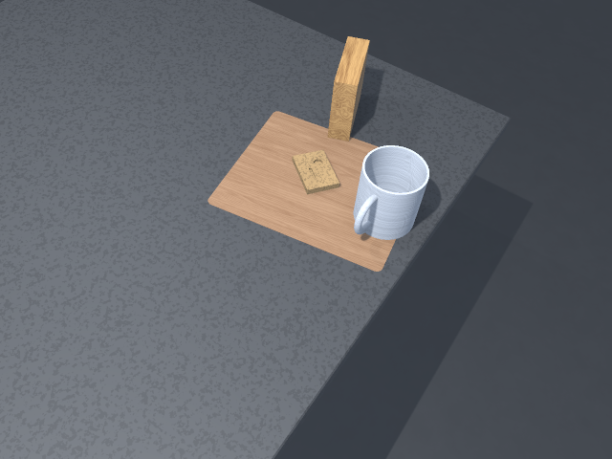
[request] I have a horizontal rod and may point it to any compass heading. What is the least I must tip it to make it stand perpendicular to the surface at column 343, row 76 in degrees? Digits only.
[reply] 90
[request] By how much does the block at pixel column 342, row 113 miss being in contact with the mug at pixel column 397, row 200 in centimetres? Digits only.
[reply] 11.2
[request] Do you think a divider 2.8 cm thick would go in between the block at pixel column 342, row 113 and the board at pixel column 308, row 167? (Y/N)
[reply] Y.
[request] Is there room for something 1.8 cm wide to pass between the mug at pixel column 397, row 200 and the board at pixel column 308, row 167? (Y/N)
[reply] Y.
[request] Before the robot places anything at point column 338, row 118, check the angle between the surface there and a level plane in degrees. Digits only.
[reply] 90
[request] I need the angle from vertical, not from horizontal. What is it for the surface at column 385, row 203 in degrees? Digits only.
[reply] 0
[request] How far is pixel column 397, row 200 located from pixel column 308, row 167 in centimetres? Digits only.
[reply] 18.2
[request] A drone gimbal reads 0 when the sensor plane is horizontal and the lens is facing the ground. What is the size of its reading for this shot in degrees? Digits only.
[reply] 37
